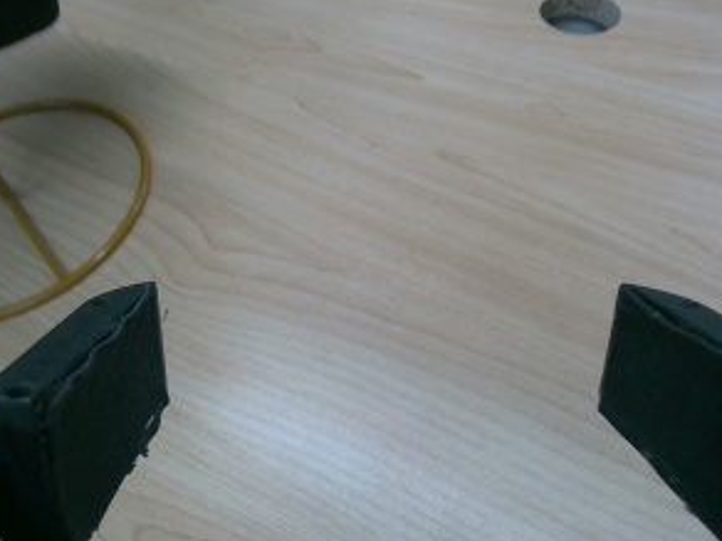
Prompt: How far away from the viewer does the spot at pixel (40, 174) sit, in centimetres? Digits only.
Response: 29.9

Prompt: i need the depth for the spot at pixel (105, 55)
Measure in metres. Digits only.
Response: 0.361

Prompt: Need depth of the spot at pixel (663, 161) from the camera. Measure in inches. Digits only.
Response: 11.1

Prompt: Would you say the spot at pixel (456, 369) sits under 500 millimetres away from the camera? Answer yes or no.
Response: Yes

